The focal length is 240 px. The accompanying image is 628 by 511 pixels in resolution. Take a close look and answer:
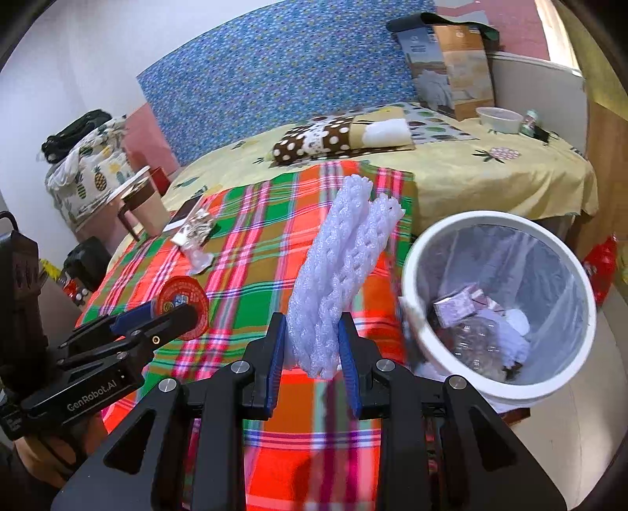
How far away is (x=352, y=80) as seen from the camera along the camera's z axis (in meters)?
1.093

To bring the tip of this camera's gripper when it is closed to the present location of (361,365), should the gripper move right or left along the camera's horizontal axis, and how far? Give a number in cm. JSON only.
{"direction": "right", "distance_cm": 1.8}

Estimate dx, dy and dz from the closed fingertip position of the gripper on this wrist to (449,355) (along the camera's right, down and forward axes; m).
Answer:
(0.110, 0.037, 0.026)

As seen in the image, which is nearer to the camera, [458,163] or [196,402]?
[196,402]

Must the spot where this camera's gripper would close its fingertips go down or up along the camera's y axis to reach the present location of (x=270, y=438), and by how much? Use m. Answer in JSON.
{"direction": "down", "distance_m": 0.099}

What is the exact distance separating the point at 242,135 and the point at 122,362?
154.3 cm

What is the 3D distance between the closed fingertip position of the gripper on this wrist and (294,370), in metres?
0.080

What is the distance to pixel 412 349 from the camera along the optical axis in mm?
202

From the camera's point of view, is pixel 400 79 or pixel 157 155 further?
pixel 157 155

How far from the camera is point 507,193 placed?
46.7 centimetres

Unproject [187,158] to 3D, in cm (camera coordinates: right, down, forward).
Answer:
(-82.4, -70.9, 141.5)

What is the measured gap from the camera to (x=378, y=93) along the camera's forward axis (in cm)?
113.4

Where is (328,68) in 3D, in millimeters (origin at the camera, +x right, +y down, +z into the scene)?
(121, -1092, 1050)

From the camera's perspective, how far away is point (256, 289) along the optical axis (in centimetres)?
27.1

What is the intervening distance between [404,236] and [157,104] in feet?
5.558

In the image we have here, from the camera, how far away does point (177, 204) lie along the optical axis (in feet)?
2.878

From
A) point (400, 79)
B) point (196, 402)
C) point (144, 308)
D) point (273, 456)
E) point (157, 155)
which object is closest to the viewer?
point (196, 402)

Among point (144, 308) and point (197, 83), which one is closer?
point (144, 308)

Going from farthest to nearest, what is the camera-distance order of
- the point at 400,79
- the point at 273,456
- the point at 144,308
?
the point at 400,79 > the point at 144,308 > the point at 273,456

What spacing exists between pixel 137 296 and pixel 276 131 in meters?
1.220

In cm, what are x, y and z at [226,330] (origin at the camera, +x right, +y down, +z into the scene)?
(-8.6, 7.4, 24.2)

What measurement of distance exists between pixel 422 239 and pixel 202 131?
5.095ft

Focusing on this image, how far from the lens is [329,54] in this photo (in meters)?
0.988

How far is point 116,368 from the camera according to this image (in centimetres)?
7.9

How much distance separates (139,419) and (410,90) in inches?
64.46

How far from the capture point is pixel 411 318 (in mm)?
194

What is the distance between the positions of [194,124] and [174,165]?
1.110 ft
